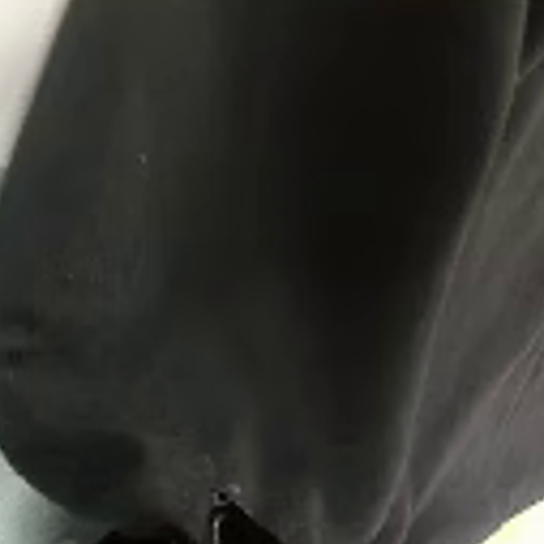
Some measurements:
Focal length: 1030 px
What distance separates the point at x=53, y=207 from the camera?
The point at x=53, y=207 sits about 16.6 centimeters away.
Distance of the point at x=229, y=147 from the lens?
The point at x=229, y=147 sits about 19.4 centimeters away.
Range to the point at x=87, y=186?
That's 17.0 centimeters.
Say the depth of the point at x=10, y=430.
I'd say 17.0 centimeters.
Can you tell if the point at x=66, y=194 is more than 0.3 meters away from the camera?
no
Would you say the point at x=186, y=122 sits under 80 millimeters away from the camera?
no
